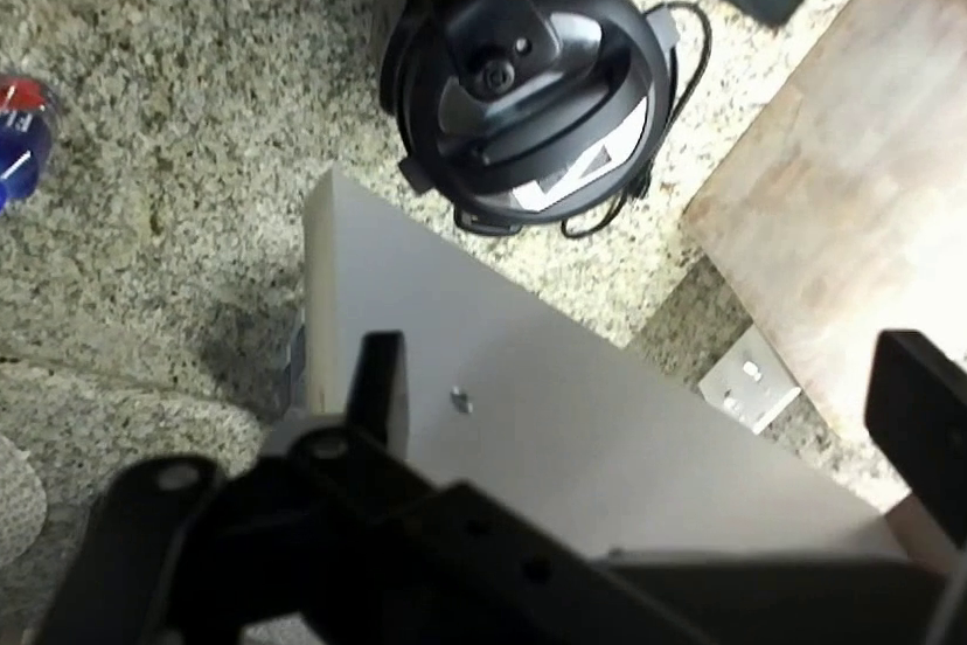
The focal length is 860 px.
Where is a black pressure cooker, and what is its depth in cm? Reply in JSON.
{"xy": [535, 84], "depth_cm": 67.9}
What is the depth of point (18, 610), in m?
1.218
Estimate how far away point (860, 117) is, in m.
0.919
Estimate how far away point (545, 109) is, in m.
0.684
